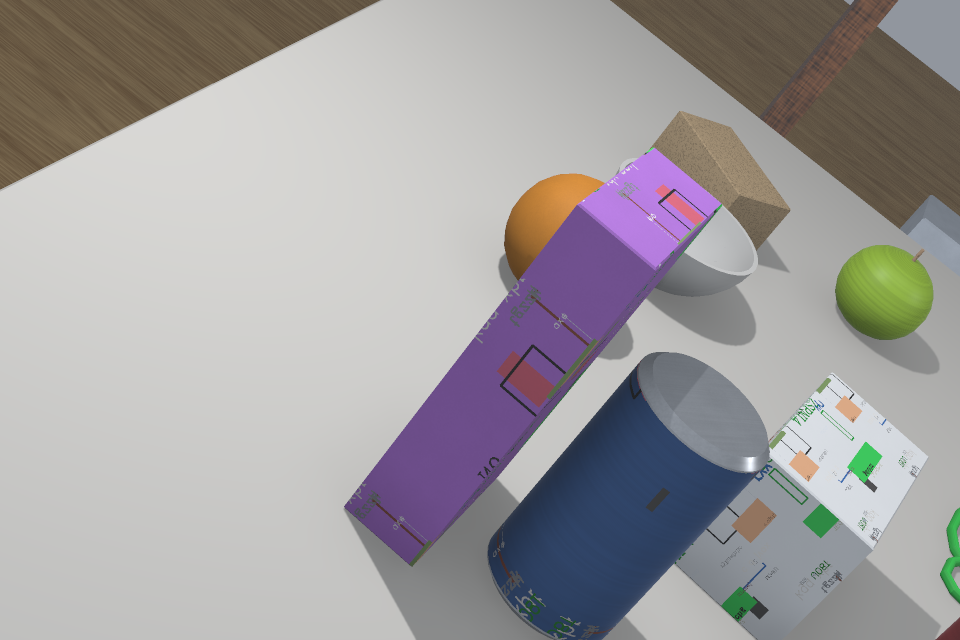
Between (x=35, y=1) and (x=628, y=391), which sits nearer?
(x=628, y=391)

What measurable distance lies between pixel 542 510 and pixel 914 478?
0.243 metres

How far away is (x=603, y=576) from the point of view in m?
0.711

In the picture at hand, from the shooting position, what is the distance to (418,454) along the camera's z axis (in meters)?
0.699

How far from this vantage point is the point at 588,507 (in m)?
0.702

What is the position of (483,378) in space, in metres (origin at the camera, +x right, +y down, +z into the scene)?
(0.001, 0.023, 0.677)

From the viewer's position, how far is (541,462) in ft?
2.737

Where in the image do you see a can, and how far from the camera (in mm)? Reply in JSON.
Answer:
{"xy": [627, 497], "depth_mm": 692}

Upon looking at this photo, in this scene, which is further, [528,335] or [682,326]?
[682,326]

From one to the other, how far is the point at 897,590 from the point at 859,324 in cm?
26.5

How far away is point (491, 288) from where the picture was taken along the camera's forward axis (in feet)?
3.064

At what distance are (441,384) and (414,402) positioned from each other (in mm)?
127

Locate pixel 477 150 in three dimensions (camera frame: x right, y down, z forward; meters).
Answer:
(-0.002, -0.104, 1.052)

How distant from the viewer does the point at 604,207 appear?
649 mm

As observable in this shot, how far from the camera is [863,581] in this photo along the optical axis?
0.928 metres

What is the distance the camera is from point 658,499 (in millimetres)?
688

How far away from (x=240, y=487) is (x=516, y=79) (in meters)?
0.542

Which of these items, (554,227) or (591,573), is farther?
(554,227)
